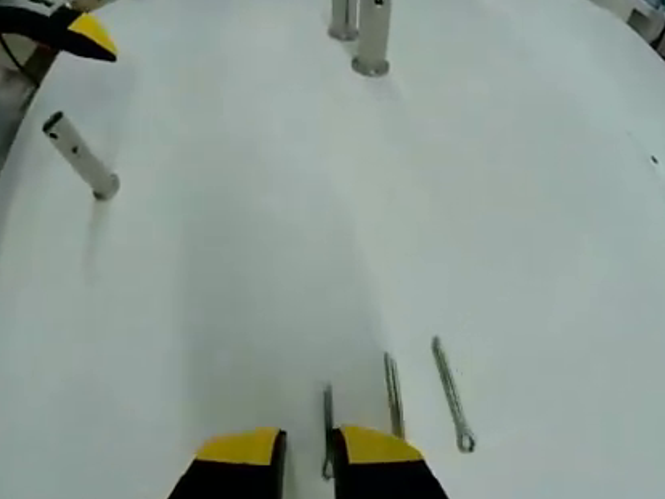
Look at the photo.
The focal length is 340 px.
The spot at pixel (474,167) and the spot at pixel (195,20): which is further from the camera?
The spot at pixel (195,20)
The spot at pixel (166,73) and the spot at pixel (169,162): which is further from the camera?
The spot at pixel (166,73)
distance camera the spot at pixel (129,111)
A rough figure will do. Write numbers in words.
Twenty centimetres
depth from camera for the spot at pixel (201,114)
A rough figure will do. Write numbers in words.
Nineteen centimetres
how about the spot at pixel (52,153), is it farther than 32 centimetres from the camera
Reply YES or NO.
NO
